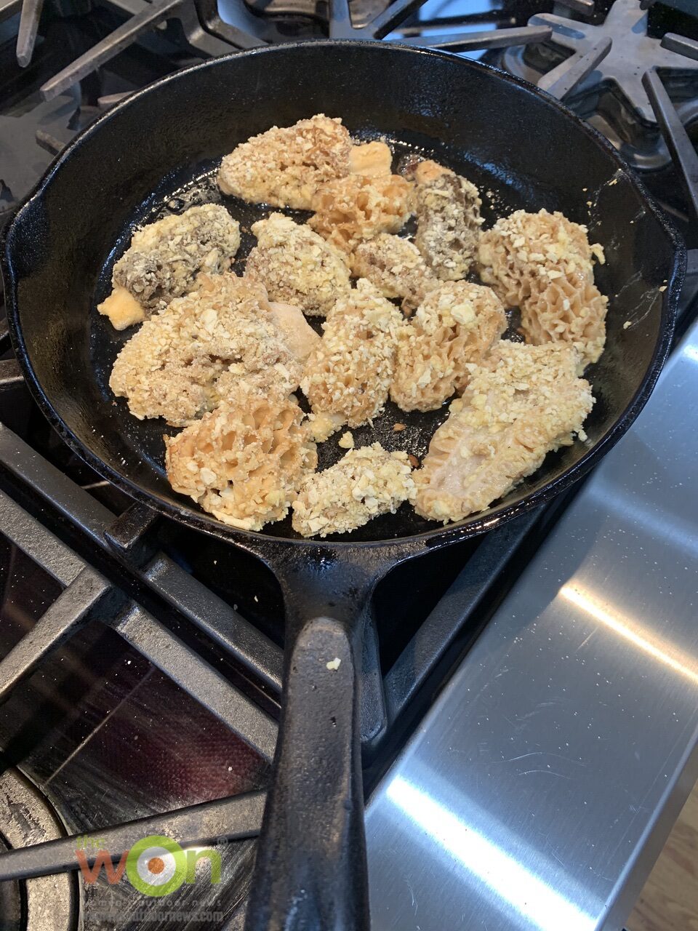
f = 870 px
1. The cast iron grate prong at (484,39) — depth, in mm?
481 millimeters.
